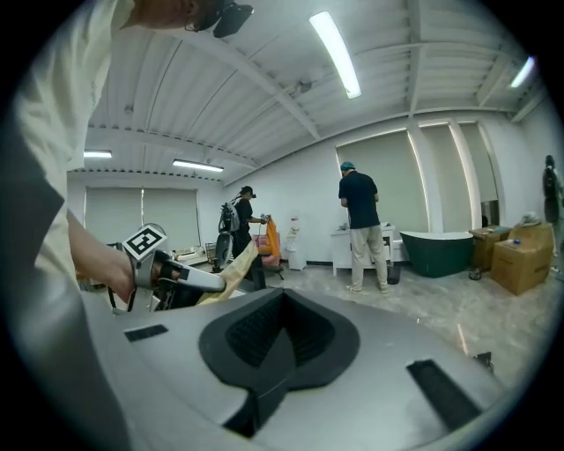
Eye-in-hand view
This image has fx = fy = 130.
Prompt: Point to a person, then give the depth in centimetres. Answer "none" if you can't see it.
Response: <361, 225>, 143 centimeters

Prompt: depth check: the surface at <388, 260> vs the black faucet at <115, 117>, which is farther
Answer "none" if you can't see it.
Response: none

Prompt: Report the point-to-point distance between the surface at <355, 126> and the surface at <376, 295>. I need it in centimetres. Digits only.
Response: 298

